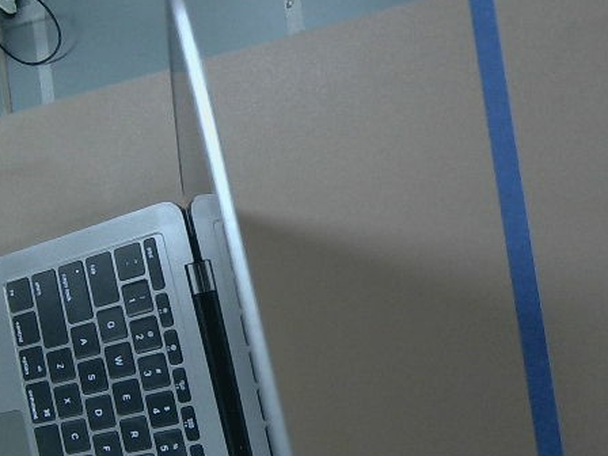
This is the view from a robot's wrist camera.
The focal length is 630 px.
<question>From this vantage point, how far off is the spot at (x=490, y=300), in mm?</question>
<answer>approx. 273 millimeters</answer>
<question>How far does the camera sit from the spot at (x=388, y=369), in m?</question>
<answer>approx. 0.288 meters</answer>
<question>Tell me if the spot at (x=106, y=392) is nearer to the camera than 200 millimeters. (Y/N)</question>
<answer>N</answer>
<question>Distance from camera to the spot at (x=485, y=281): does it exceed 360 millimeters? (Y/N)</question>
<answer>N</answer>
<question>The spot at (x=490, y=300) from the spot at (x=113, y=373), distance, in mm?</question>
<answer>approx. 191 millimeters</answer>
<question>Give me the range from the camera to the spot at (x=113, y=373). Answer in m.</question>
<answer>approx. 0.323 meters</answer>
